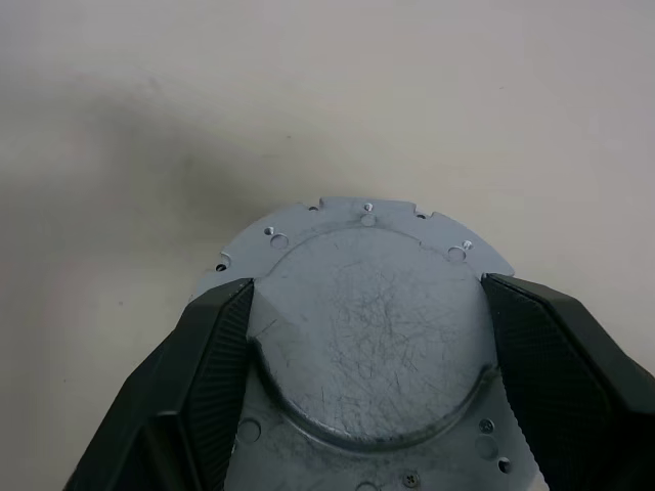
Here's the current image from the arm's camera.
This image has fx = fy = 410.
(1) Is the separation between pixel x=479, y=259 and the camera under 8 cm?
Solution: No.
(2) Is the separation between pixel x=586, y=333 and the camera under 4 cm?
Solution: No.
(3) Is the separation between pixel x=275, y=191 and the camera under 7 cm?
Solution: No.
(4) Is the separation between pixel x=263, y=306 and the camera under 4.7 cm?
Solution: No.
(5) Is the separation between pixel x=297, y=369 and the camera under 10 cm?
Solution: Yes.
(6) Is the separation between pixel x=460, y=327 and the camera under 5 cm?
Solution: No.
